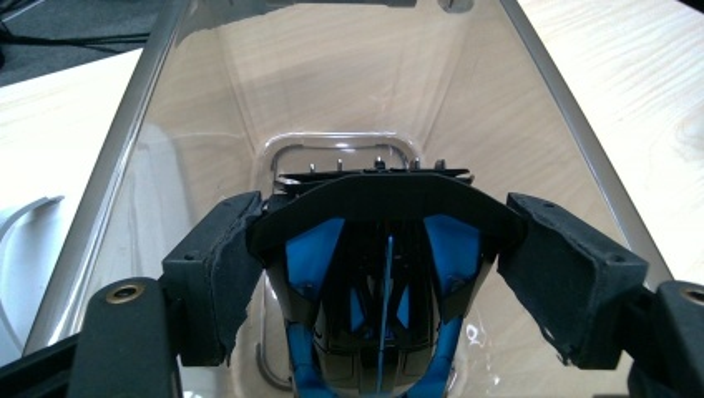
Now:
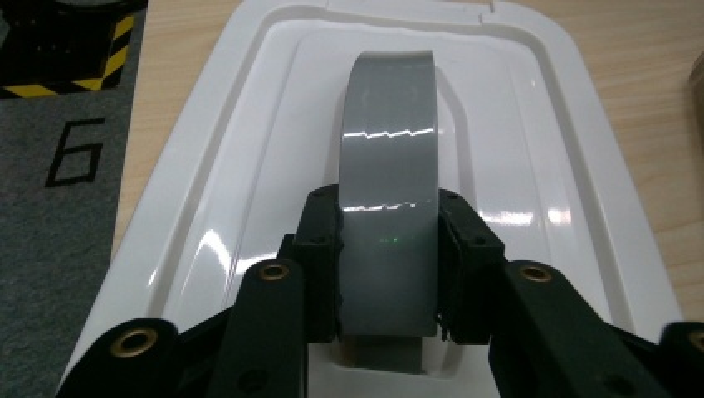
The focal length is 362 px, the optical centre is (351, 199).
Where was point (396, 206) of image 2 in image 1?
out of view
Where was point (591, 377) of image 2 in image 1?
on the gripper
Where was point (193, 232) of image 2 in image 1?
out of view
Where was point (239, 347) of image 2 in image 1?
on the gripper
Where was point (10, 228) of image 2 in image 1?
out of view
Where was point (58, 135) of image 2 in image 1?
out of view
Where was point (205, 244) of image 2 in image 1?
out of view
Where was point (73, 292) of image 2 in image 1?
out of view
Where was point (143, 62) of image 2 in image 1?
out of view
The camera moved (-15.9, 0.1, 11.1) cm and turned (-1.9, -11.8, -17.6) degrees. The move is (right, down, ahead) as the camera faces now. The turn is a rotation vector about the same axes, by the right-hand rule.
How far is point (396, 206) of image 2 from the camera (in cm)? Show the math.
Same point in image 1: out of view, so can't triangulate
Estimated depth ≈ 8.7 cm
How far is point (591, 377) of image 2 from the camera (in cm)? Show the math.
Same point in image 1: it moves with the camera, so can't triangulate
Estimated depth ≈ 4.7 cm
